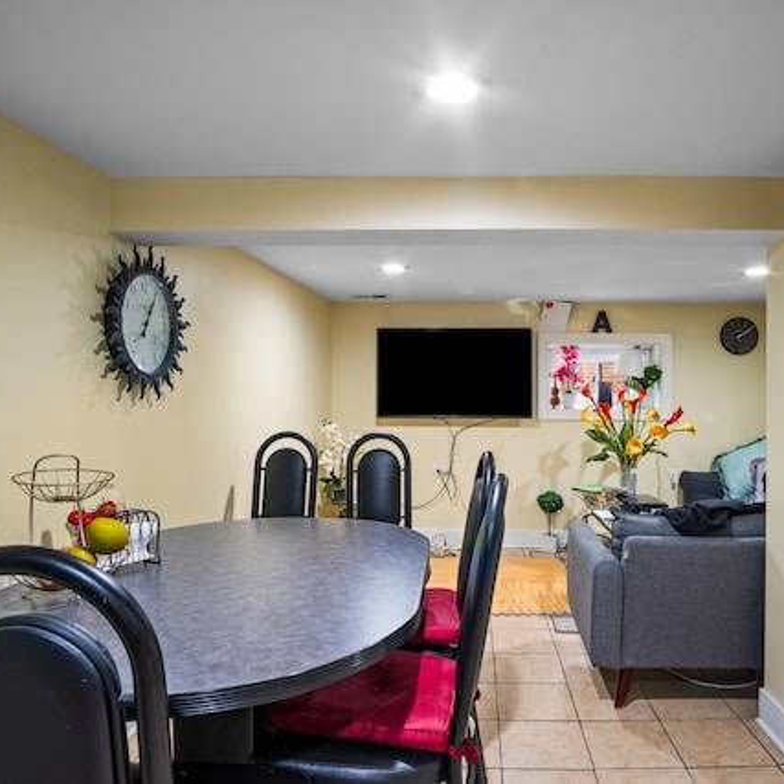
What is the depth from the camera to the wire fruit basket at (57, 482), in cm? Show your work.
Edge pixels: (11, 476), (113, 482)
Real span parallel to the image plane ≈ 34.4 cm
Span in pixels = √((113 − 11)² + (482 − 476)²) = 102 px
Focal length ≈ 570 px
Depth = focal length × real span ÷ span in pixels = 570 × 34.4 ÷ 102 = 192.2 cm
